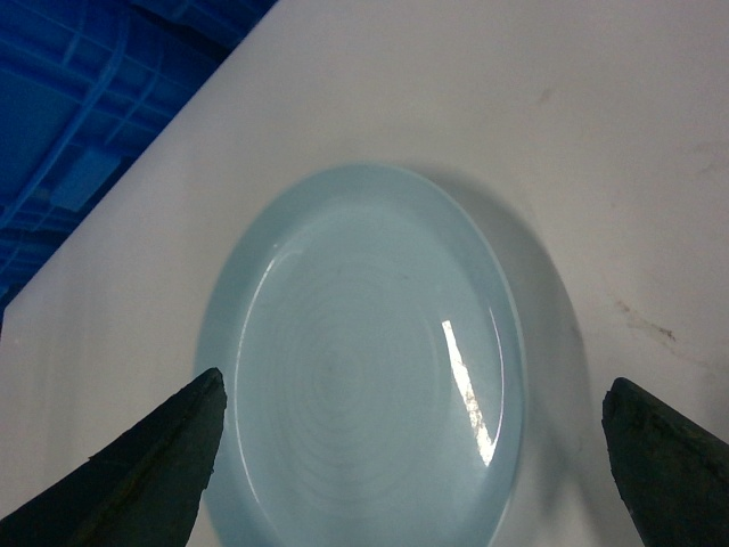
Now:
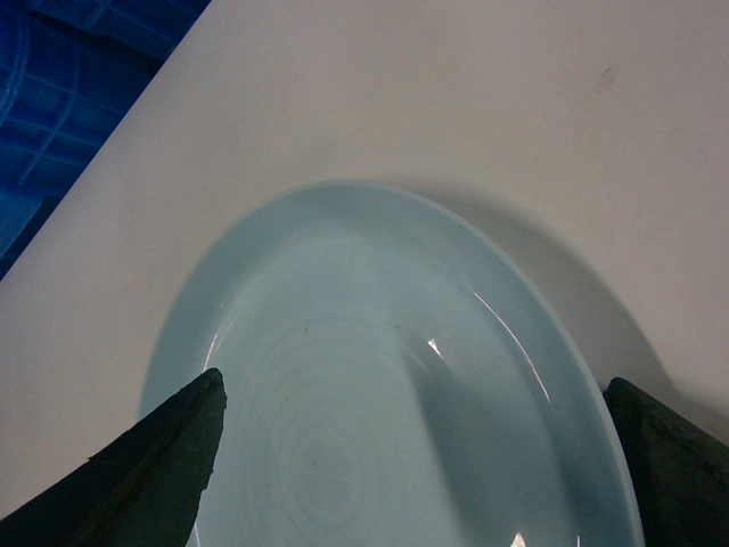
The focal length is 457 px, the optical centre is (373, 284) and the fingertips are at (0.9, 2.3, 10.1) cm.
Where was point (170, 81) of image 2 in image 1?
[236, 68]
